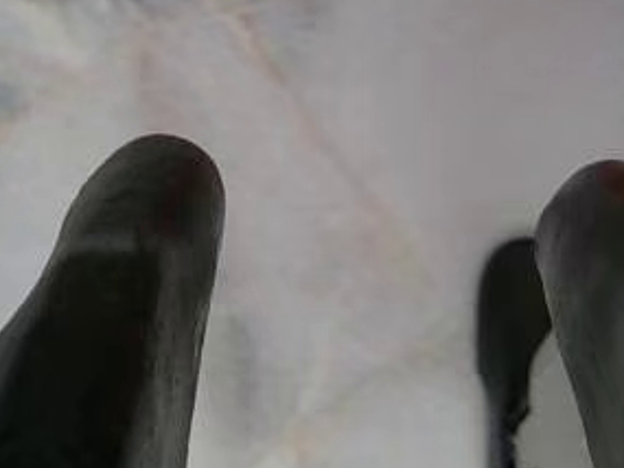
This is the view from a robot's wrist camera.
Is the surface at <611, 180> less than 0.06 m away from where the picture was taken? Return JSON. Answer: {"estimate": false}
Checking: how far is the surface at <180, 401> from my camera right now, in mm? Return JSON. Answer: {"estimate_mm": 85}
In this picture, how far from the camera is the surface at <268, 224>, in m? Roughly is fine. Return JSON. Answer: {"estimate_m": 0.63}
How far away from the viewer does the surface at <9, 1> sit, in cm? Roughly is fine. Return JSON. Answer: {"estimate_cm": 64}
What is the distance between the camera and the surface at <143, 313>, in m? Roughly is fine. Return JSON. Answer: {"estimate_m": 0.07}
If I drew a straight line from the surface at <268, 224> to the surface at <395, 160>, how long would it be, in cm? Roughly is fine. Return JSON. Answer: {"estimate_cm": 10}
